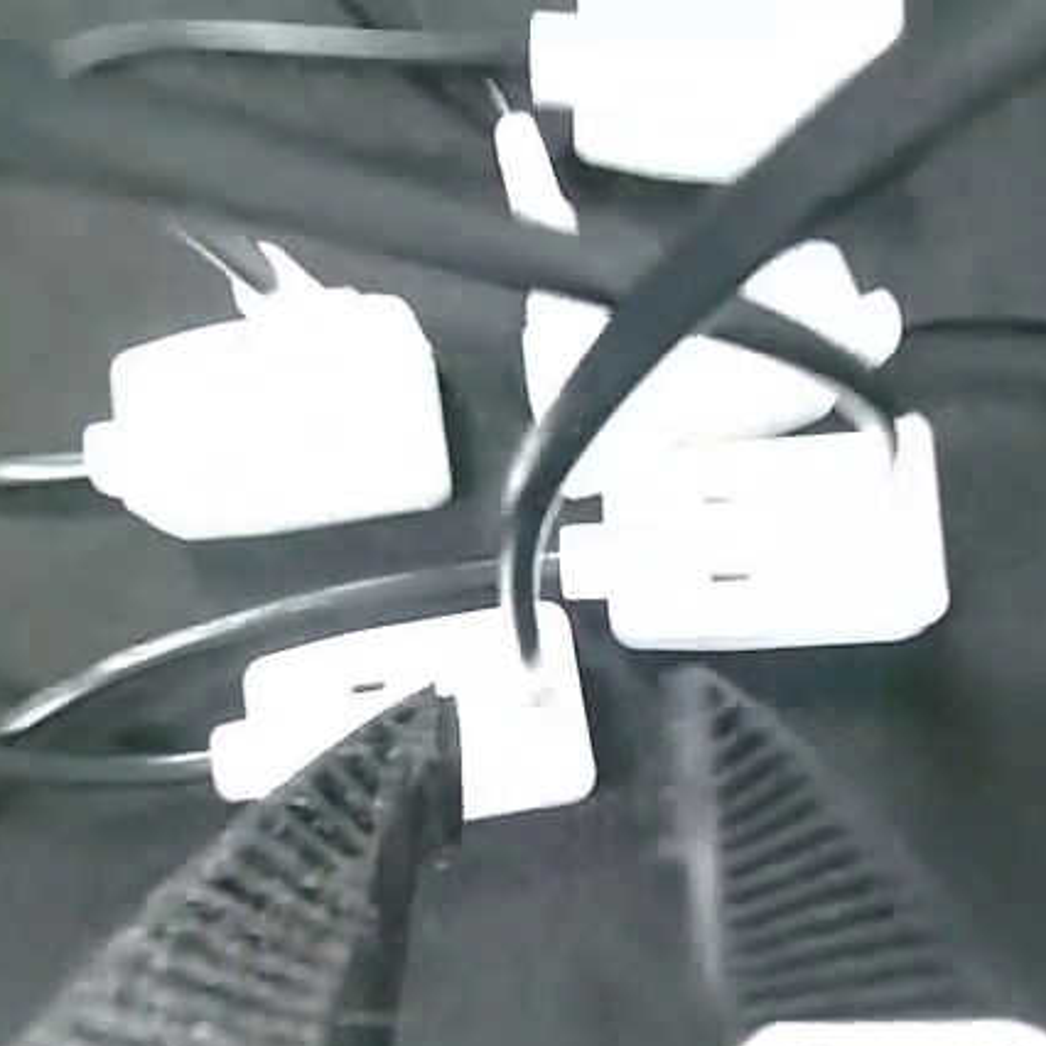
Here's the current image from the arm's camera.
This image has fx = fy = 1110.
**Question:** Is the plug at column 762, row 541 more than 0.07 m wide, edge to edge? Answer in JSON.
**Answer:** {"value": false}

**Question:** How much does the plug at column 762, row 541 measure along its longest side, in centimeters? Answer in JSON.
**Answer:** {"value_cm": 5.5}

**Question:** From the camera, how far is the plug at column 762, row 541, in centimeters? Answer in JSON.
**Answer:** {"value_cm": 15.6}

